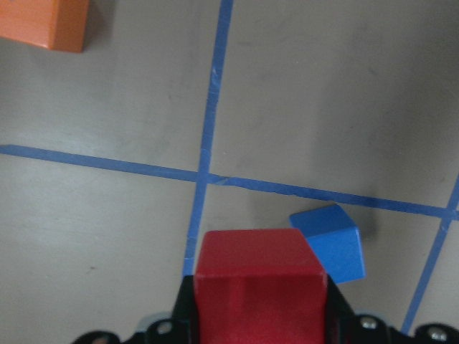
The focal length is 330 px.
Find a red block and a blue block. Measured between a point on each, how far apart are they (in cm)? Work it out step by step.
Red block: pixel (260, 279), depth: about 12.7 cm
Blue block: pixel (330, 232), depth: about 26.7 cm
Gap in the image plane: about 6.9 cm
Depth gap = 26.7 - 12.7 = 14.0 cm
Total distance = sqrt(gap in the image plane^2 + depth gap^2) = sqrt(6.9^2 + 14.0^2) = 15.6 cm
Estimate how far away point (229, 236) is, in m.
0.166
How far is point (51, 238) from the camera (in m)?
0.321
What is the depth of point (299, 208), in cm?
31.4
